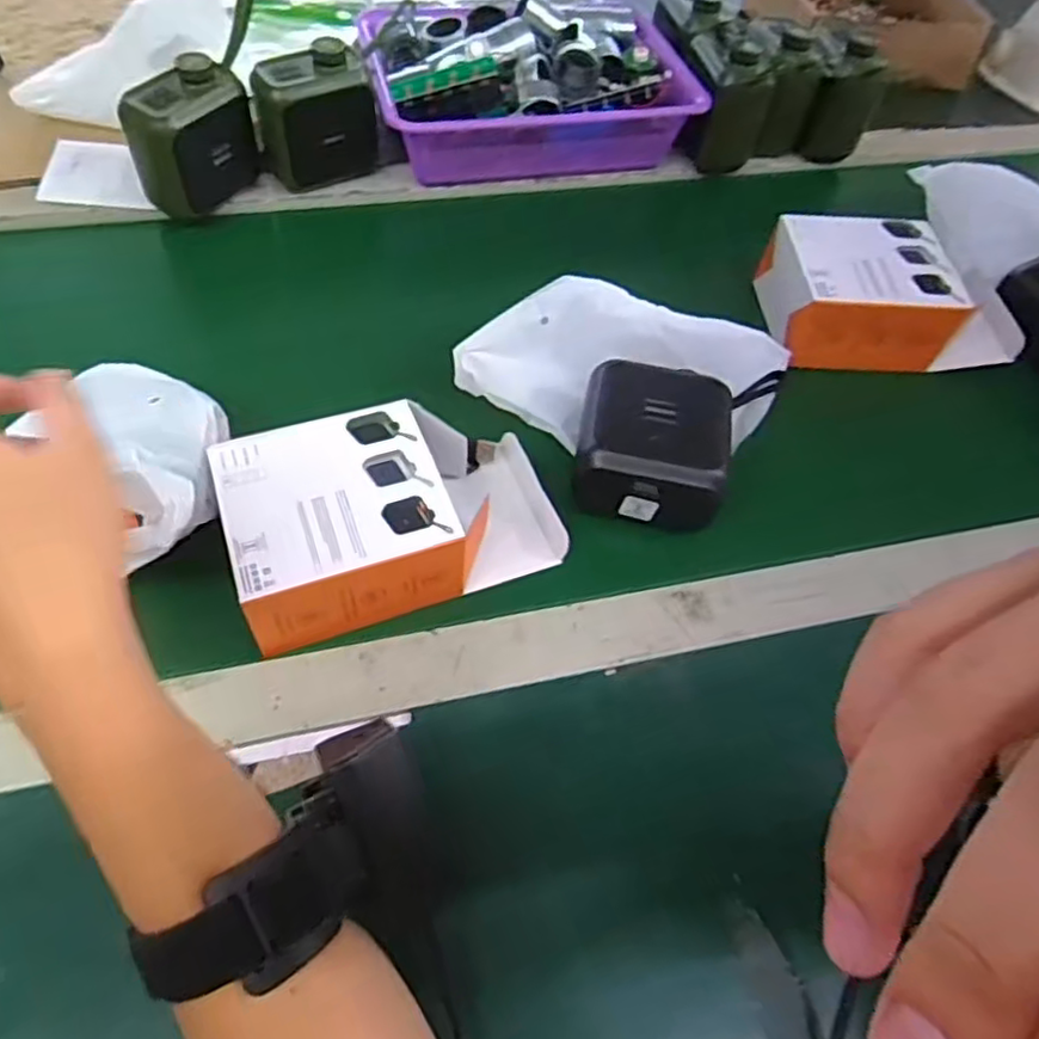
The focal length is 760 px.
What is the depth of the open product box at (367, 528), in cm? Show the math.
Edges: (228, 560), (534, 470)
Real span ≈ 17.7 cm
Span in the image = √((534 − 228)² + (560 − 470)²) = 319 px
Distance = focal length × real span ÷ span in the image = 760 × 17.7 ÷ 319 = 42.2 cm
